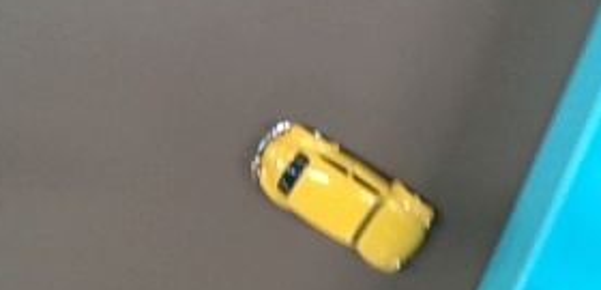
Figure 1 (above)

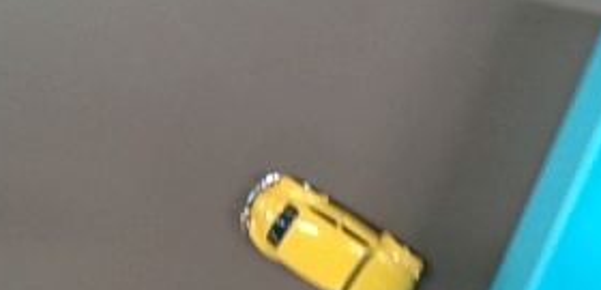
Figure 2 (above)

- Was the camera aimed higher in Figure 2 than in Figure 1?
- yes
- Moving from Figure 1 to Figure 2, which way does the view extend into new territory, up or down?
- up
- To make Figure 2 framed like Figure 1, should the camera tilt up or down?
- down
